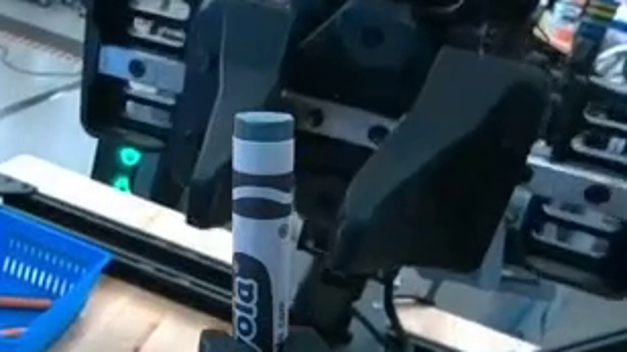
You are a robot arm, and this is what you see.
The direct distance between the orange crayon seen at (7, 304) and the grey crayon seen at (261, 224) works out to 0.480m.
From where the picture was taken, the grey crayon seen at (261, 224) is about 0.096m away.
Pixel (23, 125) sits 3.198m from the camera.
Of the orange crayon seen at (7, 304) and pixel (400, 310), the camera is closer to the orange crayon seen at (7, 304).
